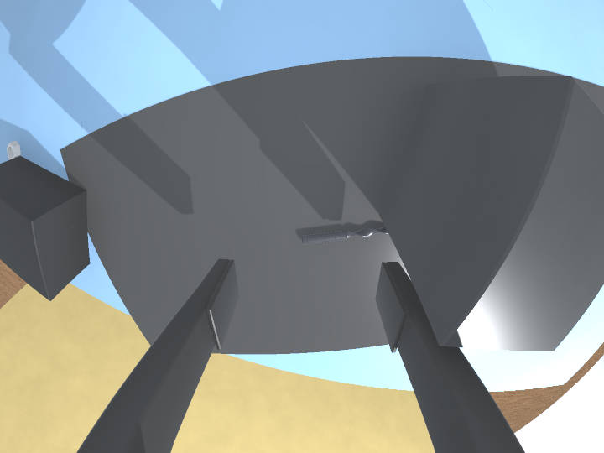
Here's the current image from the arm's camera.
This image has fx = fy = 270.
shallower of the nut at (13, 150) and the box at (502, 210) = The box
distant one of the point at (137, 352), the point at (74, 245) = The point at (137, 352)
the point at (409, 42) vs the point at (140, 163) nearer camera = The point at (409, 42)
deeper of the point at (268, 270) and the point at (278, 6) = The point at (268, 270)
the point at (96, 258) depth = 7.1 inches
